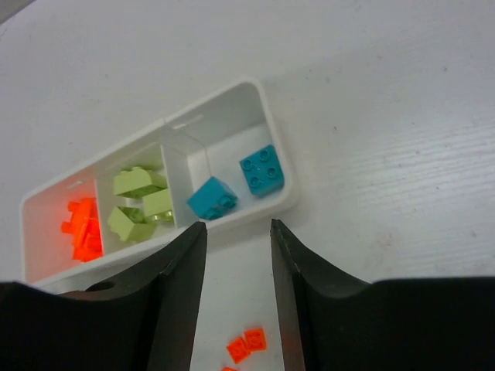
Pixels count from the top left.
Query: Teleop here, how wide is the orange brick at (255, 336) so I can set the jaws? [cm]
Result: 1.6
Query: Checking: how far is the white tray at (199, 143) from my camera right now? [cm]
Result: 28.7
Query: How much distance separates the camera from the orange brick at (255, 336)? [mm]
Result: 248
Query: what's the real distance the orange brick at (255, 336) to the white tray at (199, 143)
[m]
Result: 0.176
